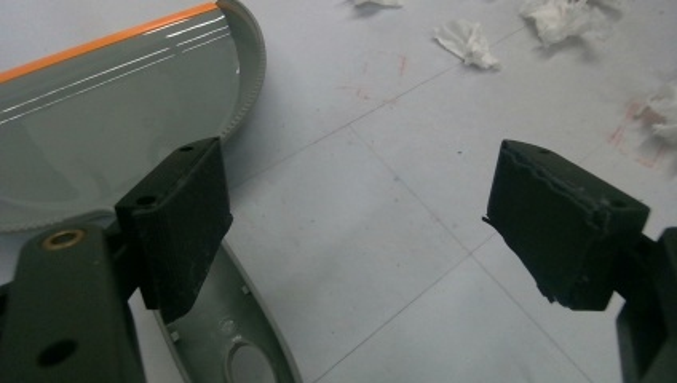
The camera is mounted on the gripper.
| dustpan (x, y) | (102, 120) |
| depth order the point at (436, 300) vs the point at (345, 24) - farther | The point at (345, 24) |
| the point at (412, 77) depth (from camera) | 215 mm |
